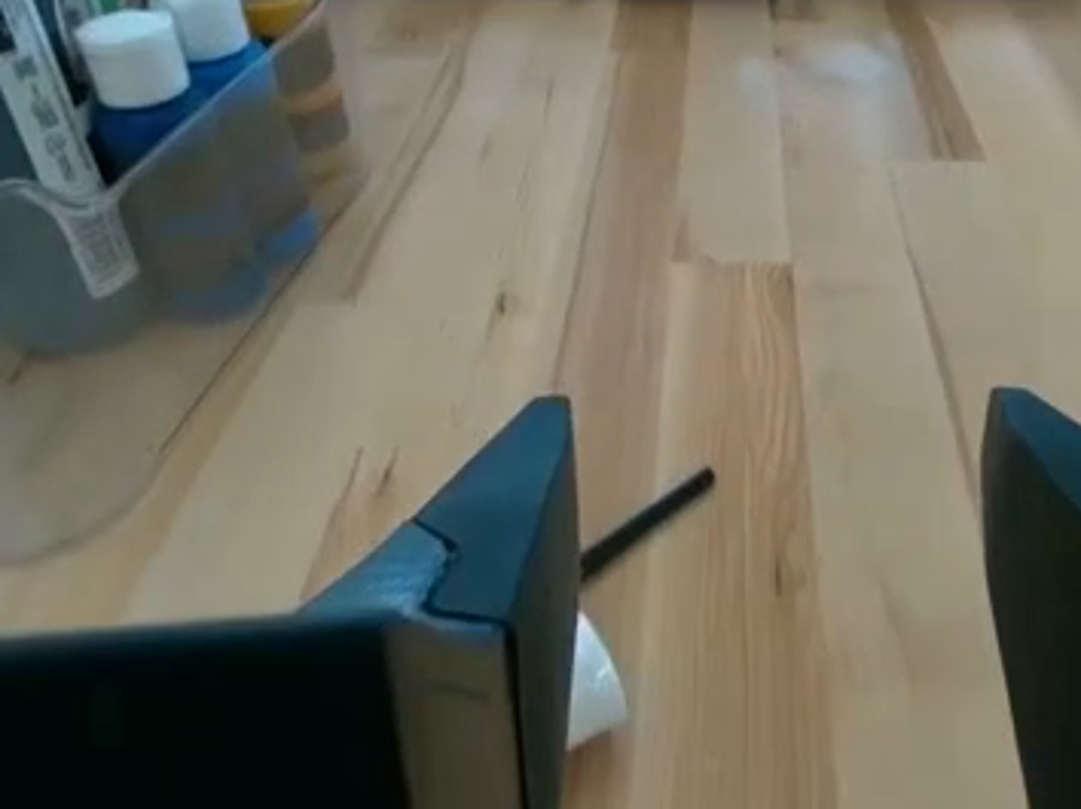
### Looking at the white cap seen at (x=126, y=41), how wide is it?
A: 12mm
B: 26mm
B

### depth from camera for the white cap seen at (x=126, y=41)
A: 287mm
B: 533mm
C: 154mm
A

